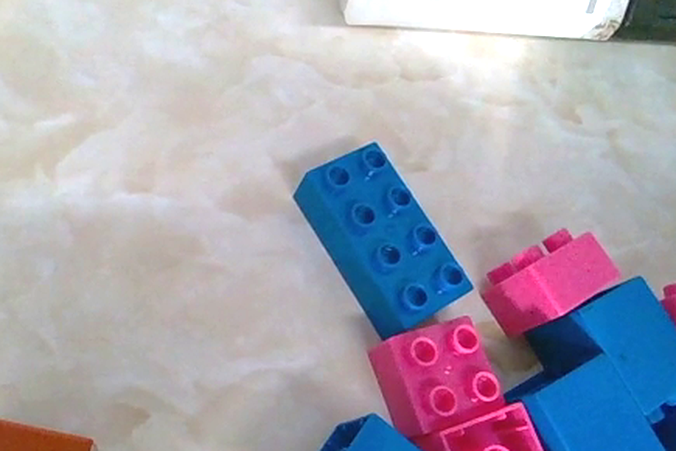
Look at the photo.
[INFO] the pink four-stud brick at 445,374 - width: 36 millimeters
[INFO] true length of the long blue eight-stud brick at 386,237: 62 millimeters
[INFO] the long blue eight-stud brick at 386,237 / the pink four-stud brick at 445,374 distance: 49 millimeters
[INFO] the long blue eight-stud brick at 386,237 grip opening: 36 millimeters
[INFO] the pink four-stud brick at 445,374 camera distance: 196 millimeters
